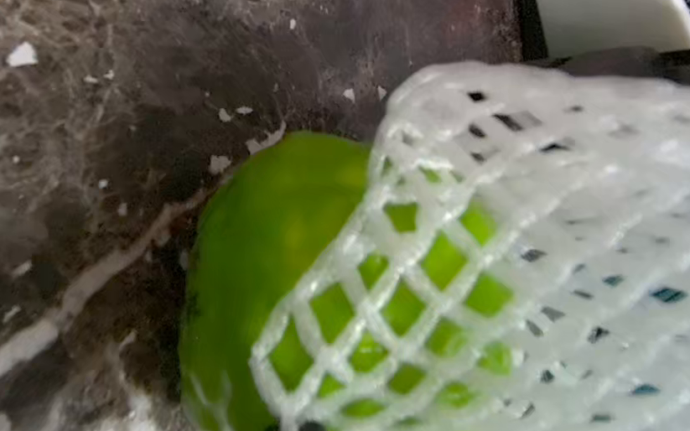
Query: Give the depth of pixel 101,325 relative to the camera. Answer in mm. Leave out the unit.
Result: 121
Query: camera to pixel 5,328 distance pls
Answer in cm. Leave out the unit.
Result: 10.3
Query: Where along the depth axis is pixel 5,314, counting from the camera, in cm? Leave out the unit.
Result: 10.3
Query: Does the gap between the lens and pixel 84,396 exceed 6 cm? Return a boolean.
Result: true
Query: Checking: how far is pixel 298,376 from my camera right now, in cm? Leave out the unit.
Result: 10.5
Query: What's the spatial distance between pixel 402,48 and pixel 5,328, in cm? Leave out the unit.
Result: 20.7
